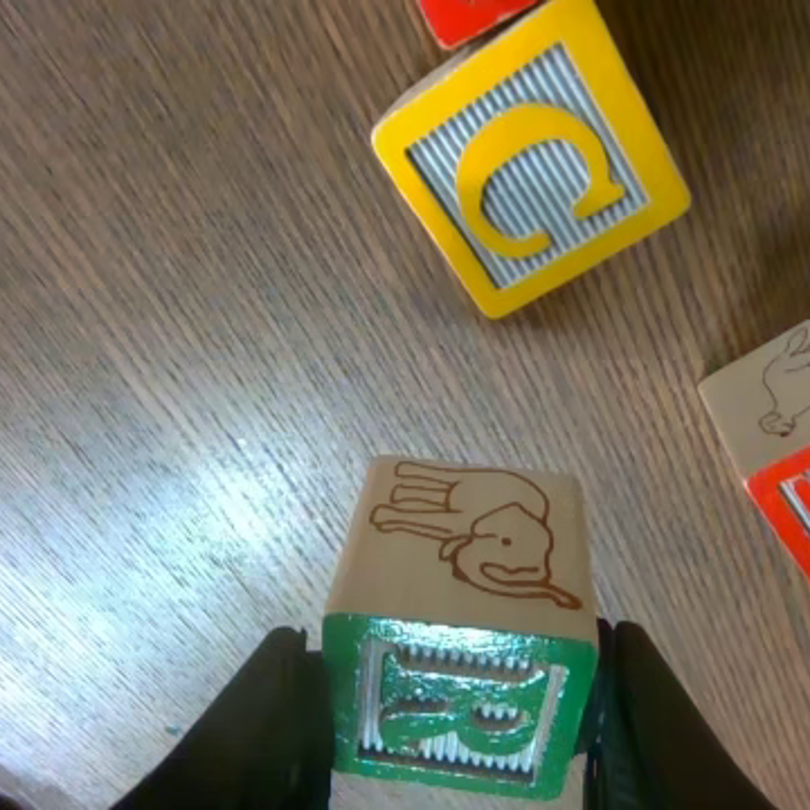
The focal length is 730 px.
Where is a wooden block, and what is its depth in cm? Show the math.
Location: (518, 145)
Edges: (423, 219), (639, 94)
Apparent size = √((639 - 423)² + (219 - 94)²) = 250 px
Actual size ≈ 2.9 cm
Depth = focal length · actual size / apparent size = 730 · 2.9 / 250 = 8.5 cm
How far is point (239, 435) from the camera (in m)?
0.151
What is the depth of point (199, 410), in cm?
14.9
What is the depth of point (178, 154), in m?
0.124
